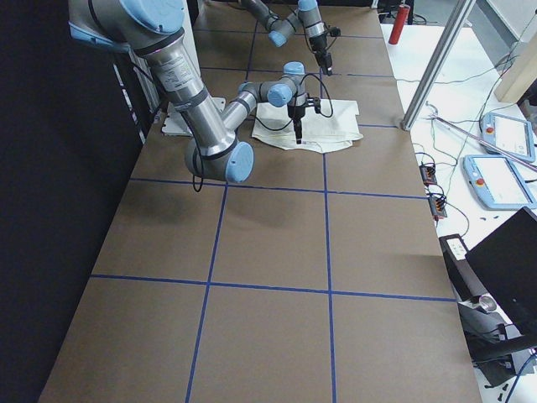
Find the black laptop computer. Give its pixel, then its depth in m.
(504, 263), 0.876 m
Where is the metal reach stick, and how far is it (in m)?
(477, 137), 1.531 m
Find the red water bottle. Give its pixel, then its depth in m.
(399, 23), 1.954 m
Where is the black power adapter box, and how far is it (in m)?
(466, 284), 1.067 m
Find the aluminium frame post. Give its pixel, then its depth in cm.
(461, 14), 101.9 cm
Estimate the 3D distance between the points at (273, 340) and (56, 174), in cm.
80.0
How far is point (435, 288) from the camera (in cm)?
101.0
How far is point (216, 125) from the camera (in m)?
0.777
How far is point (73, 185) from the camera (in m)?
0.979
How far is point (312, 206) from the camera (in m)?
1.195
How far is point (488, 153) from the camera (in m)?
1.466
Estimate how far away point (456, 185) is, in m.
1.384
